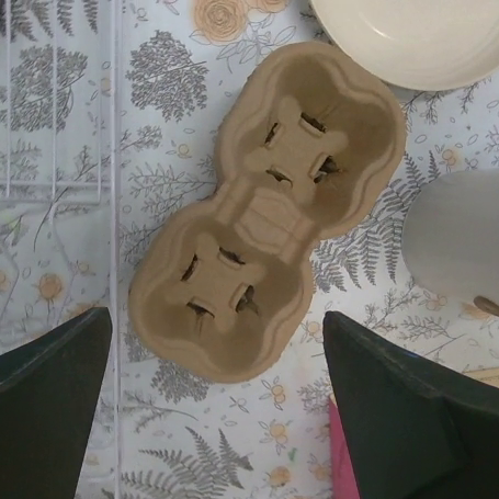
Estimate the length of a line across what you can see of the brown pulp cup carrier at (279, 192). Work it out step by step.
Actual span ≈ 21.2 cm
Edge pixels: (177, 362), (357, 66)
Span in pixels = √((357 - 177)² + (362 - 66)²) = 346 px
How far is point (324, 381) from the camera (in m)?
0.36
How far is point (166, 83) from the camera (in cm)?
31.5
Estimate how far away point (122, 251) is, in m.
0.33
